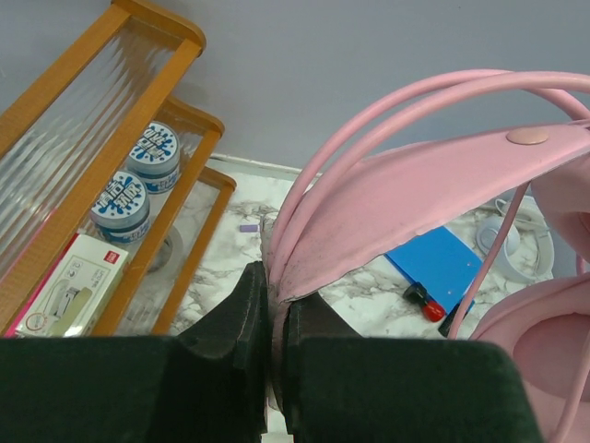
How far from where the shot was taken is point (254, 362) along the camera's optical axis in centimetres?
7.6

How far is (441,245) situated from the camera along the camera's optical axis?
761 millimetres

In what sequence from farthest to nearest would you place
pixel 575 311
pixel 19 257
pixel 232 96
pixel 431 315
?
1. pixel 431 315
2. pixel 232 96
3. pixel 19 257
4. pixel 575 311

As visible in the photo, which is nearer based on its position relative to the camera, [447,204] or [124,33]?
[447,204]

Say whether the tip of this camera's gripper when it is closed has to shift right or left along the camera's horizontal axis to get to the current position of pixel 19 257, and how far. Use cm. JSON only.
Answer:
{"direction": "left", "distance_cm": 20.7}

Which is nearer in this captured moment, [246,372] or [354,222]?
[246,372]

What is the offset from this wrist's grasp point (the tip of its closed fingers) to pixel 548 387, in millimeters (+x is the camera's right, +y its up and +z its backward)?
(138, -66, -38)

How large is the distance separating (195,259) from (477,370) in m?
0.586

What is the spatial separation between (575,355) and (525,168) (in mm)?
140

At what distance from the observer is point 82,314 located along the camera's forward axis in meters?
0.362

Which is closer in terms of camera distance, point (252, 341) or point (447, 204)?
point (252, 341)

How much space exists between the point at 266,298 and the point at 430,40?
477 mm

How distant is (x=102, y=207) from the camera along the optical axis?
14.85 inches

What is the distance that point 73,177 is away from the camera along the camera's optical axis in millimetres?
326

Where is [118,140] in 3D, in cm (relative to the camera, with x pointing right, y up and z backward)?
(-16.8, 8.0, -33.6)

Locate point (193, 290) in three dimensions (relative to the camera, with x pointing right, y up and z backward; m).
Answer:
(-0.172, -0.105, -0.590)

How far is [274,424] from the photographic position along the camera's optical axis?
0.546 metres

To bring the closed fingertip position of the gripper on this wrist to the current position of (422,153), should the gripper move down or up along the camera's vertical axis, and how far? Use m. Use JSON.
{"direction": "up", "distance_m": 0.044}

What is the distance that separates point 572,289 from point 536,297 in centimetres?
1.8

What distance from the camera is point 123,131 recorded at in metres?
0.341

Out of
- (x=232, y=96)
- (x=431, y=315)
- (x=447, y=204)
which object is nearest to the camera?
(x=447, y=204)

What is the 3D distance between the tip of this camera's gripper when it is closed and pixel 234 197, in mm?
547

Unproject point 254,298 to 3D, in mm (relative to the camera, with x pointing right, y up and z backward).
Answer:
(-12, -20, -101)

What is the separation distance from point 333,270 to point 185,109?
483mm

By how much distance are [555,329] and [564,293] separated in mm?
20

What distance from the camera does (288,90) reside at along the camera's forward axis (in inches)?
21.61

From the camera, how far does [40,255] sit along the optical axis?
27.9cm
